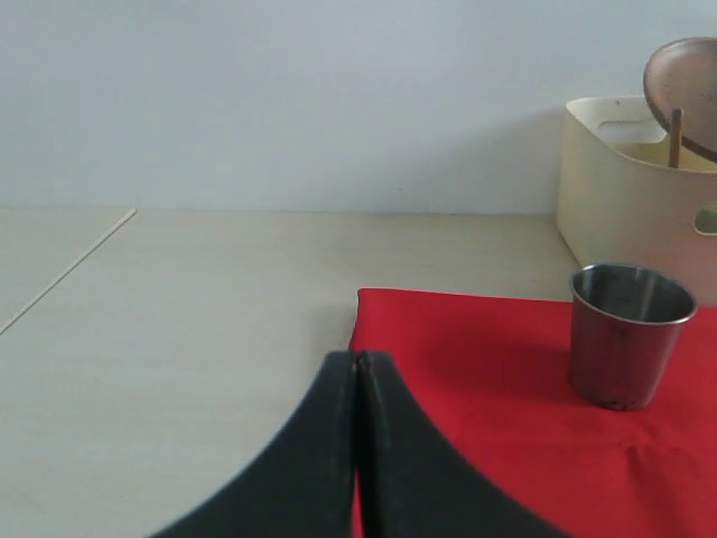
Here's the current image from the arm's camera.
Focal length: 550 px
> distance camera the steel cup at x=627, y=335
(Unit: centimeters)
33.6 centimeters
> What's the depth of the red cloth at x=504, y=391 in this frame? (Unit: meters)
0.380 meters
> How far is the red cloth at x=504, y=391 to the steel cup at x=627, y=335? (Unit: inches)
3.5 inches
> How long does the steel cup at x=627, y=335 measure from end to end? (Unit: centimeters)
9.4 centimeters
